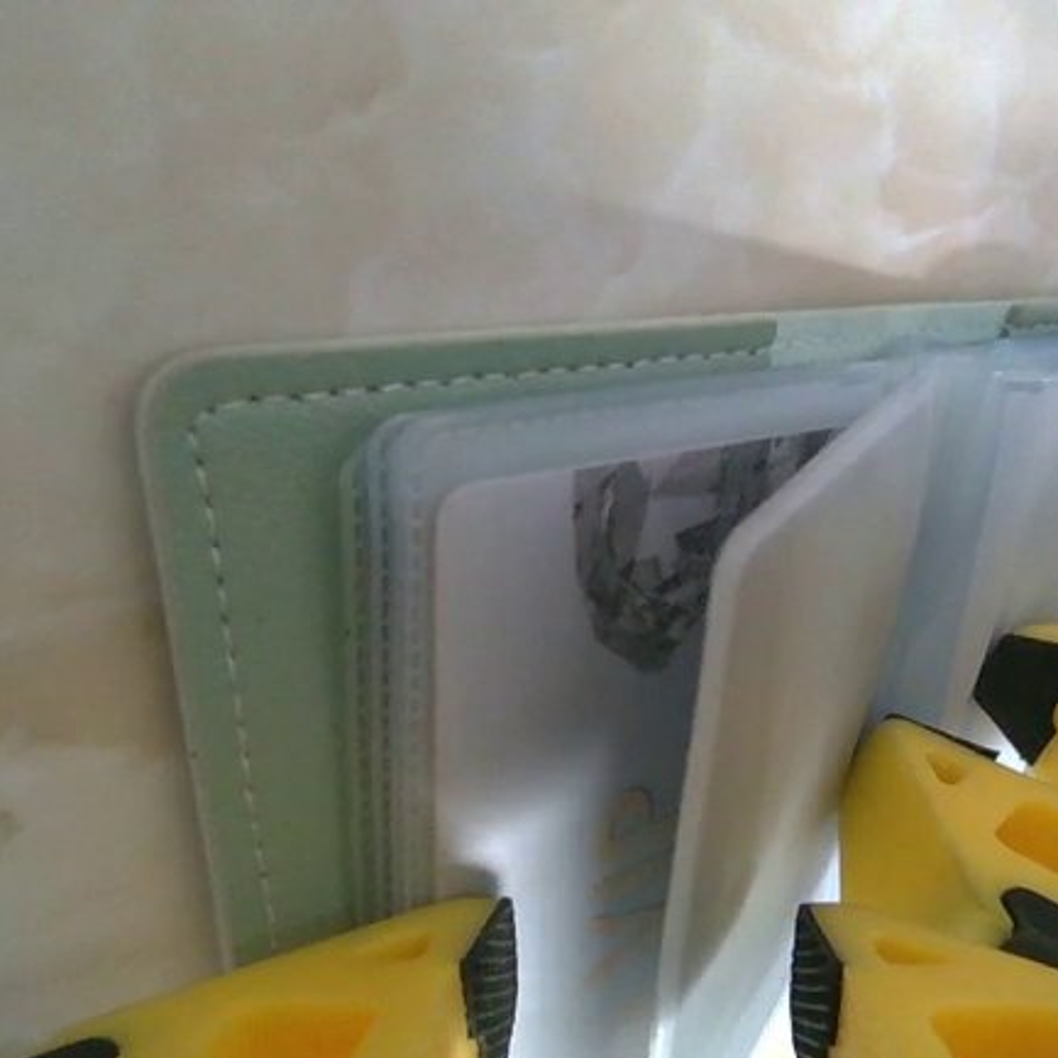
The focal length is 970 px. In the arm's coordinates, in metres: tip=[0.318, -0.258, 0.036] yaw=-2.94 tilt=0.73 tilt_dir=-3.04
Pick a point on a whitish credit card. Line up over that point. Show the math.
Whitish credit card: at (546, 734)
Where the gripper would land: (583, 881)
Error right in the image ~ -0.003 m
Error up in the image ~ 0.021 m
Image right, in the arm's axes = (cos(yaw), sin(yaw)) = (cos(-2.94), sin(-2.94)) = (-0.980, -0.200)
Image up, in the arm's axes = (-sin(yaw), cos(yaw)) = (0.200, -0.980)
Move = error right * image right + error up * image up = -0.003 * (-0.980, -0.200) + 0.021 * (0.200, -0.980) = (0.007, -0.020) m
Target = tip + move = (0.318, -0.258) + (0.007, -0.020) = (0.325, -0.278) m
Length of the move = sqrt(0.007**2 + (-0.020)**2) = 0.021 m
Lined up already (within 0.02 m)? 0.021 >= 0.02, so no
